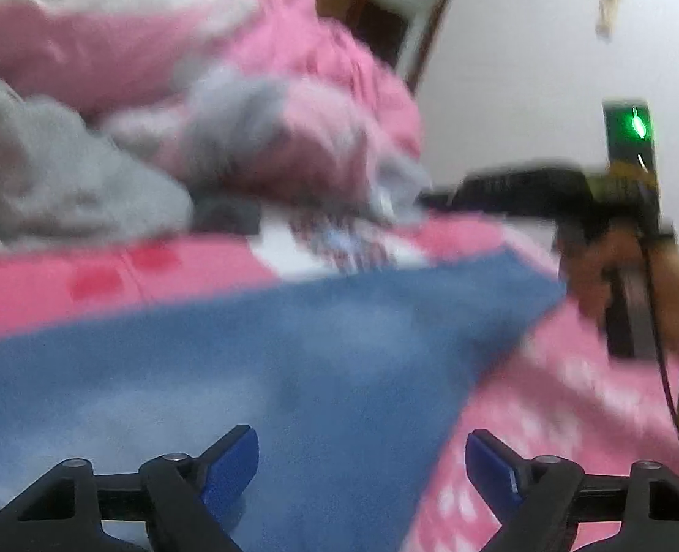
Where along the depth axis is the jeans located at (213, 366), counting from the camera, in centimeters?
about 23.7 cm
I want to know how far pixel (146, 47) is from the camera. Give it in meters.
about 0.430 m
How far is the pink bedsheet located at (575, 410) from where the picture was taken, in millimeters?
about 313 mm
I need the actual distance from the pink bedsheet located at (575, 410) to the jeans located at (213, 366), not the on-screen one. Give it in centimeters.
about 26.9 cm
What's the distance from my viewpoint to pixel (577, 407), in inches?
about 12.5 in
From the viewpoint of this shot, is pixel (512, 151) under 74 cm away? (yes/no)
no
